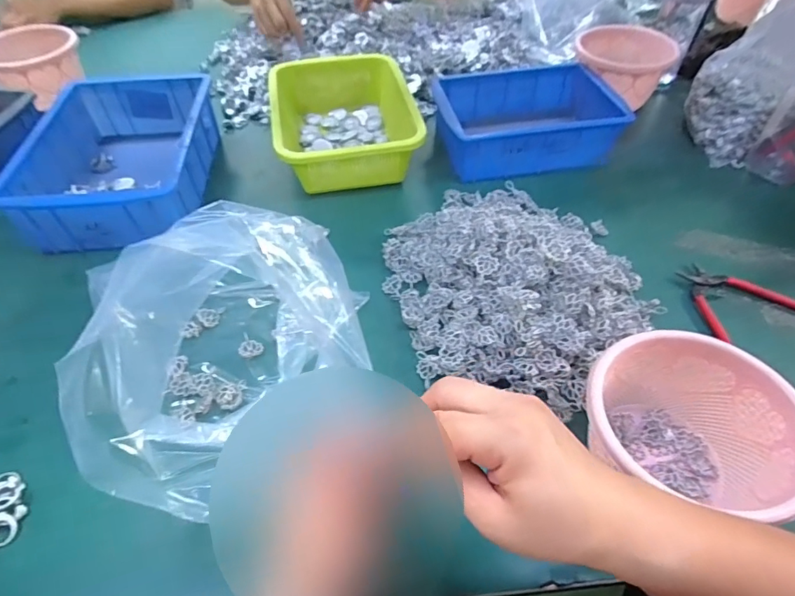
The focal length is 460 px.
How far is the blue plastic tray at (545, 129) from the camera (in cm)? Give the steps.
Endpoints: (439, 134), (634, 114)
Real size ≈ 29.0 cm
Size in the image = √((634 - 439)² + (134 - 114)²) = 196 px
Depth = focal length × real size / size in the image = 460 × 29.0 / 196 = 68.1 cm
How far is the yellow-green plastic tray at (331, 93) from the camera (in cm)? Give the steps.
Endpoints: (270, 125), (426, 125)
Real size ≈ 23.3 cm
Size in the image = 426 - 270 = 156 px
Depth = focal length × real size / size in the image = 460 × 23.3 / 156 = 68.7 cm
